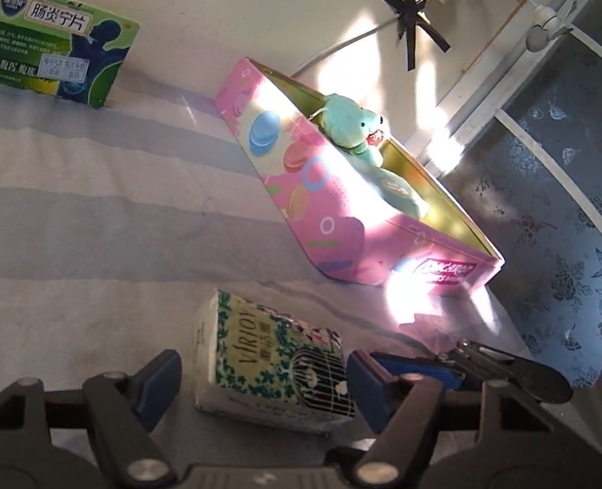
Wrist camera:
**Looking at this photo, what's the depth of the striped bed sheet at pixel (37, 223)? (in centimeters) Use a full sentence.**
The striped bed sheet at pixel (37, 223) is at a depth of 16.1 cm.

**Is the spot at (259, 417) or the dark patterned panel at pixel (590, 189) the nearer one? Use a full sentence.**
Weighing the spot at (259, 417) against the dark patterned panel at pixel (590, 189) for camera distance, the nearer is the spot at (259, 417).

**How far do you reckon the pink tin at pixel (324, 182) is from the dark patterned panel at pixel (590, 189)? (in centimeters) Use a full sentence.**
A string stretched from the pink tin at pixel (324, 182) to the dark patterned panel at pixel (590, 189) would measure 61.8 cm.

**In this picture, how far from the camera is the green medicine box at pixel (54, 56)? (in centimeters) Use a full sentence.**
The green medicine box at pixel (54, 56) has a depth from the camera of 22.8 cm.

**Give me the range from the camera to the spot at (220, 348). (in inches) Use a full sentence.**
From where the picture was taken, the spot at (220, 348) is about 5.8 in away.

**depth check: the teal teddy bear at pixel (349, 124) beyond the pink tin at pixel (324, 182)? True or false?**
true

